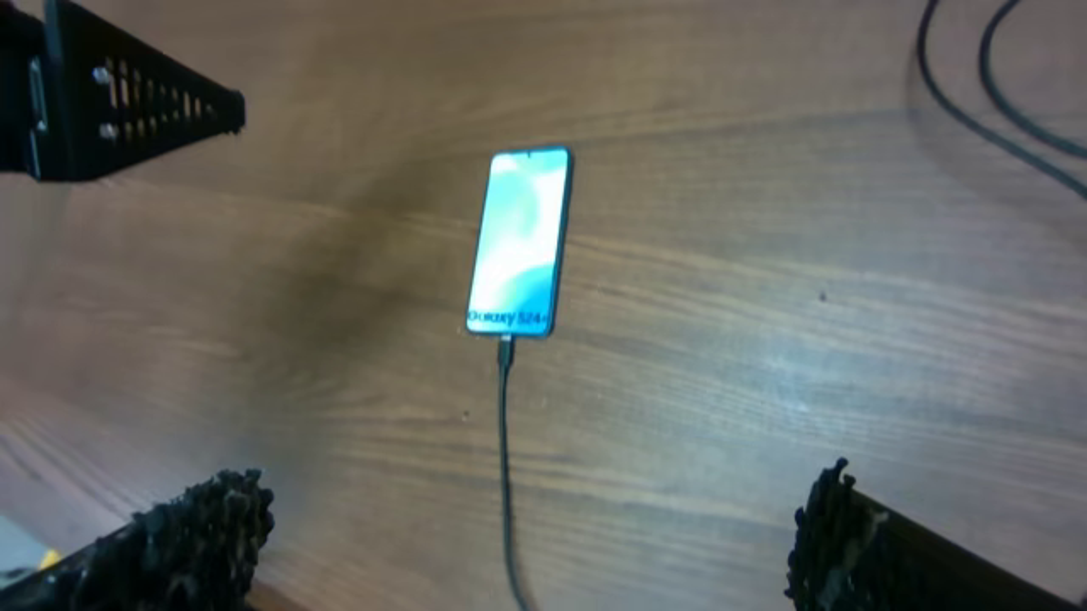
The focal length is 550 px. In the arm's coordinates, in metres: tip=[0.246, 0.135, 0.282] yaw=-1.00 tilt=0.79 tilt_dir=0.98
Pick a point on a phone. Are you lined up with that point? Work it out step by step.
Phone: at (527, 202)
Where the gripper would land if lowered straight down: (709, 475)
Gap right in the picture ≈ -0.128 m
Gap up in the picture ≈ 0.212 m
Picture right, in the arm's axes = (cos(yaw), sin(yaw)) = (cos(-1.00), sin(-1.00)) = (0.540, -0.841)
Picture up, in the arm's axes = (-sin(yaw), cos(yaw)) = (0.841, 0.540)
Move = gap right × picture right + gap up × picture up = -0.128 × (0.540, -0.841) + 0.212 × (0.841, 0.540) = (0.109, 0.222) m
Goal = tip + move = (0.246, 0.135) + (0.109, 0.222) = (0.355, 0.357) m
Distance to move = √(0.109² + 0.222²) = 0.247 m
Lined up (within 0.02 m)? 0.247 ≥ 0.02, so no
